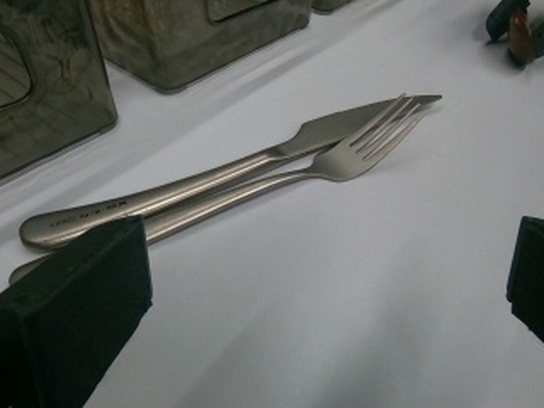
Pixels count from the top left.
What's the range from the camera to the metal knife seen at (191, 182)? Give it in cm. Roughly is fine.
~17 cm
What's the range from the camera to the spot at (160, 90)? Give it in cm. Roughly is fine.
~22 cm
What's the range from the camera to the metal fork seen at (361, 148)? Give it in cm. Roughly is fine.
~20 cm
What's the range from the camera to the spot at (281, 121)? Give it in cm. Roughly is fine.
~21 cm
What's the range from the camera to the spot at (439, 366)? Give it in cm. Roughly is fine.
~13 cm
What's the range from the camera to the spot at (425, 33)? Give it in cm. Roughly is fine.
~31 cm
